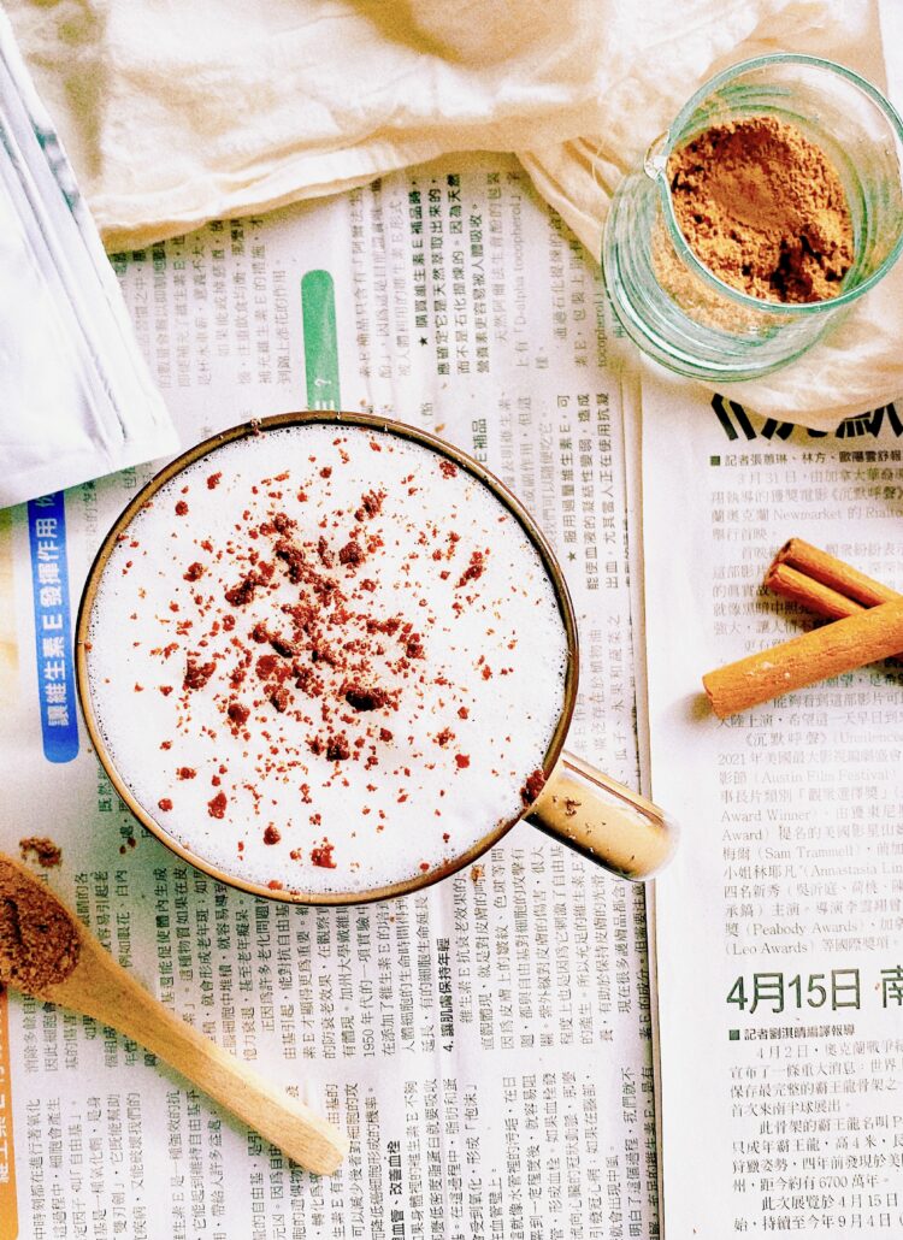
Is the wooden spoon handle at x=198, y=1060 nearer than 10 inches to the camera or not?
No
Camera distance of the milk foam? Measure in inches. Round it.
12 inches
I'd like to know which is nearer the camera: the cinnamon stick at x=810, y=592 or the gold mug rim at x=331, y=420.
The gold mug rim
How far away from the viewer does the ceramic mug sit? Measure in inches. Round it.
12 inches
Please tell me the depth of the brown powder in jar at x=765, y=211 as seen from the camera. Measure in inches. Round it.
13 inches
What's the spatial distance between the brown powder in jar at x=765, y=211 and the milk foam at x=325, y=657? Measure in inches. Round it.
5 inches
